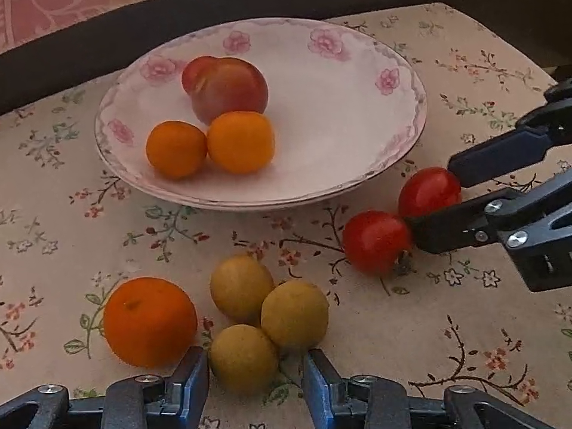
Question: Which is further into the scene, the small red tomato seen at (377, 239) or the plate seen at (347, 112)? Answer in a sentence.
Answer: Of the small red tomato seen at (377, 239) and the plate seen at (347, 112), the more remote from the camera is the plate.

Question: How much is the width of the small red tomato seen at (377, 239)? No need to be exact. Answer in a sentence.
Answer: Width-wise, the small red tomato seen at (377, 239) comes in at 3 centimeters.

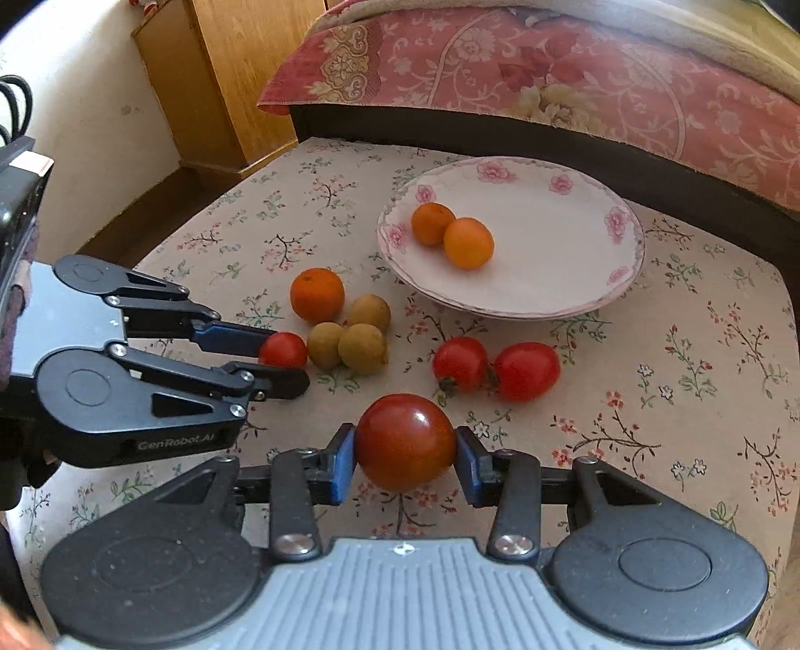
Question: Which is further into the scene, the red tomato seen at (404, 434) or the round tomato seen at (284, 348)? Answer in a sentence.
Answer: Of the red tomato seen at (404, 434) and the round tomato seen at (284, 348), the more remote from the camera is the round tomato.

Question: How much is the width of the red tomato seen at (404, 434)? No need to be exact. Answer in a sentence.
Answer: Width-wise, the red tomato seen at (404, 434) comes in at 4 centimeters.

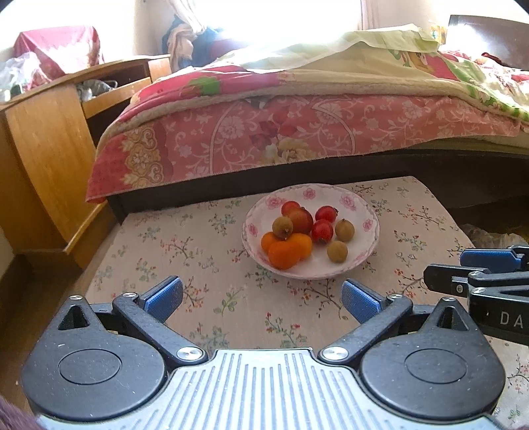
Question: Which is further into the scene, the flowered cloth seen at (235, 303) or the white floral bowl seen at (313, 196)? Answer in a sentence.
Answer: Of the flowered cloth seen at (235, 303) and the white floral bowl seen at (313, 196), the more remote from the camera is the white floral bowl.

Question: How much is the width of the bigger reddish fruit seen at (322, 233)? No need to be exact. Answer in a sentence.
Answer: Width-wise, the bigger reddish fruit seen at (322, 233) comes in at 3 centimeters.

